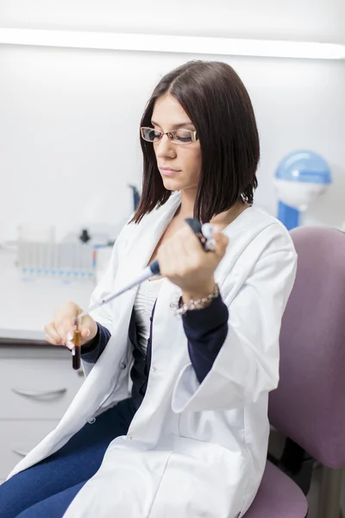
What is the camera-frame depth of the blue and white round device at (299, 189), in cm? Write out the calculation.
Edges: (298, 150), (298, 226)
Real size parallel to the image plane ≈ 24.3 cm
Apparent size = 226 − 150 = 76 px
Focal length ≈ 580 px
Depth = focal length × real size / apparent size = 580 × 24.3 / 76 = 185.4 cm
